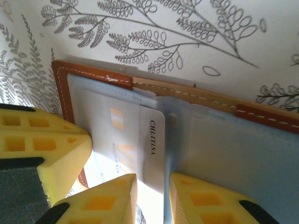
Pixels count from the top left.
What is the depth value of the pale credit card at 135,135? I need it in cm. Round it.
Around 9 cm.

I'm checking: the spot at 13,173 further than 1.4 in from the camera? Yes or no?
yes

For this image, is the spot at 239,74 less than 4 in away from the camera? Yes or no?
yes

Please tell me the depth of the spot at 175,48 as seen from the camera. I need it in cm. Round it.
Depth: 7 cm.

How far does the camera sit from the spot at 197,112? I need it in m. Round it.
About 0.07 m from the camera.

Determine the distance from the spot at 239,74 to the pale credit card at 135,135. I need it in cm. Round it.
Looks like 5 cm.

